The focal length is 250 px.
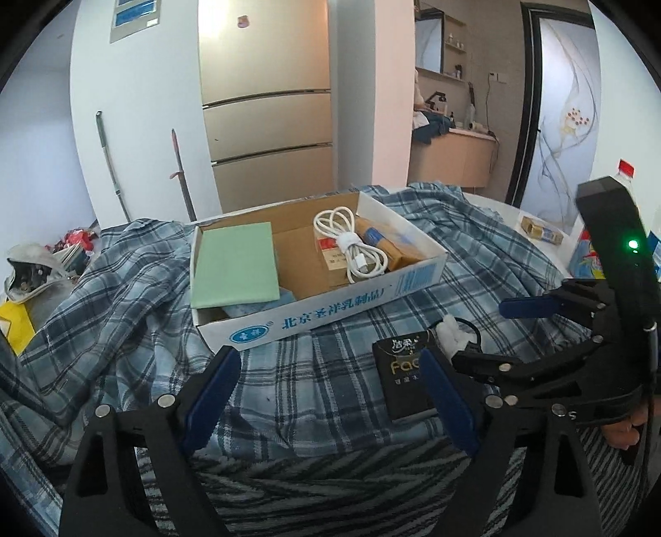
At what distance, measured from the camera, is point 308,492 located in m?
0.096

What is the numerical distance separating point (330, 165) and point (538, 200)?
5.218 feet

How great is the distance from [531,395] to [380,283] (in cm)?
15.0

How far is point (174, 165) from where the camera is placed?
117.8cm

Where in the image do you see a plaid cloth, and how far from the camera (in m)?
[289, 372], 0.181 m

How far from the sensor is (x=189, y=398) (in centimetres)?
6.9

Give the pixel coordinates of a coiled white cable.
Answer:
[351,244]

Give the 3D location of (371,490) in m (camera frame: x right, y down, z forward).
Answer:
(0.021, 0.108, 0.095)

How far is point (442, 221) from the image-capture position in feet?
1.183

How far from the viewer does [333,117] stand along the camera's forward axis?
4.557ft

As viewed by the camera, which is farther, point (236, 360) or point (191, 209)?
point (191, 209)

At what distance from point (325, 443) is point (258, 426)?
0.045 m

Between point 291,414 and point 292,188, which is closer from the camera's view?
point 291,414

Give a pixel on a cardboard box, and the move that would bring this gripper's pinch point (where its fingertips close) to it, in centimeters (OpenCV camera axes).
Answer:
(331, 314), offset (0.1, -0.5, 8.0)

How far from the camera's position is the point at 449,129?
115.7 centimetres

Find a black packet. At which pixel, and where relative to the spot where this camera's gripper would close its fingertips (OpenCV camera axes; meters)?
(403, 380), offset (0.049, 0.033, 0.024)

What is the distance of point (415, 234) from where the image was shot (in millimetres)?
276

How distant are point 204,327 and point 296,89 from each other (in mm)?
1010

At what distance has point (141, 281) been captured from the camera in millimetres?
235

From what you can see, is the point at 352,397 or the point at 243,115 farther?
the point at 243,115

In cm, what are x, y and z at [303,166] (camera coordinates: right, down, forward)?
(-11.8, -48.2, 101.5)
